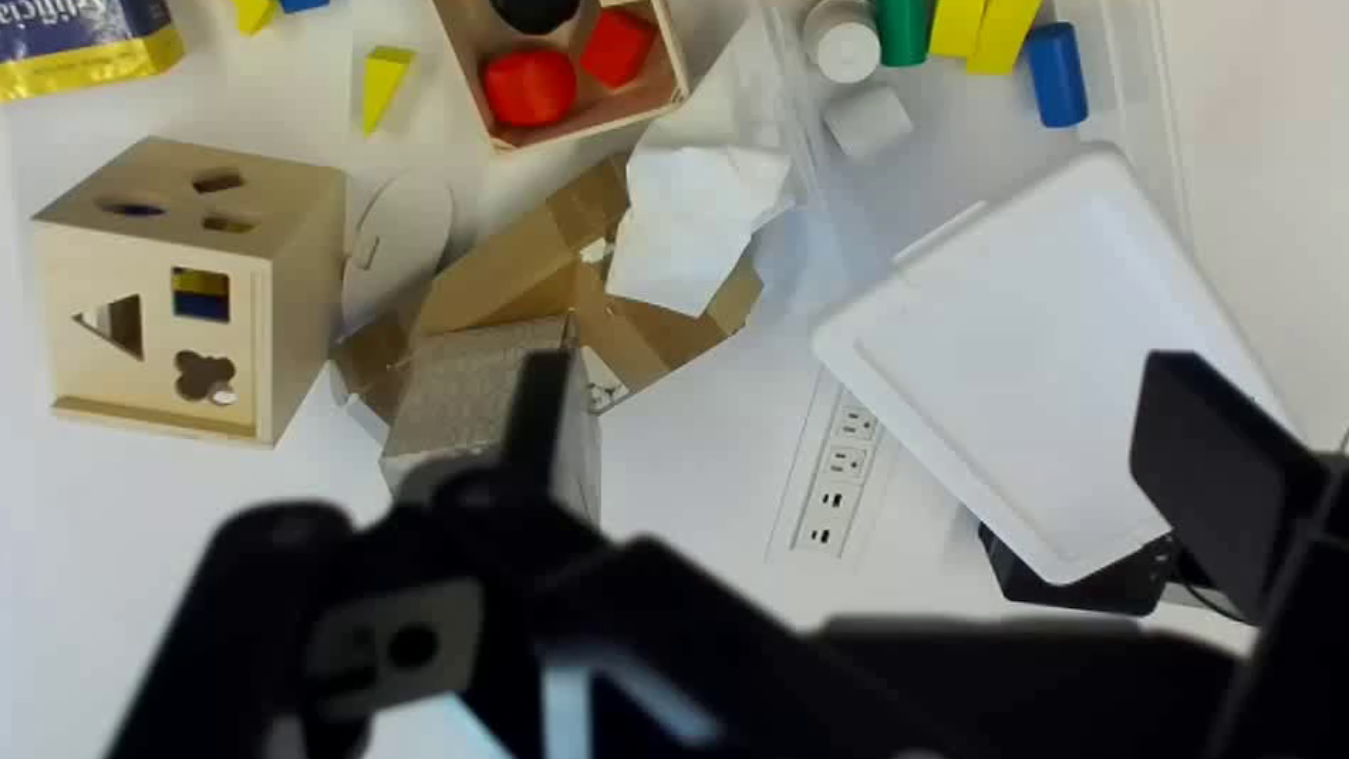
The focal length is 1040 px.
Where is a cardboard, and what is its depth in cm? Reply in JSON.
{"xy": [525, 277], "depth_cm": 69.0}
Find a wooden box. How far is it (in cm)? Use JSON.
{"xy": [189, 245], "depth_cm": 59.3}
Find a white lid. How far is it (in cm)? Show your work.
Position in the image: (992, 344)
Opposite edges: (924, 465), (1202, 279)
Apparent size = sqrt((1202 - 924)^2 + (465 - 279)^2) = 334 px
Physical size ≈ 20.2 cm
Depth = focal length * physical size / apparent size = 1040 * 20.2 / 334 = 62.9 cm
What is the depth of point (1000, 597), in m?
0.903
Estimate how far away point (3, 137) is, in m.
0.722
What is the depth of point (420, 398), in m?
0.632
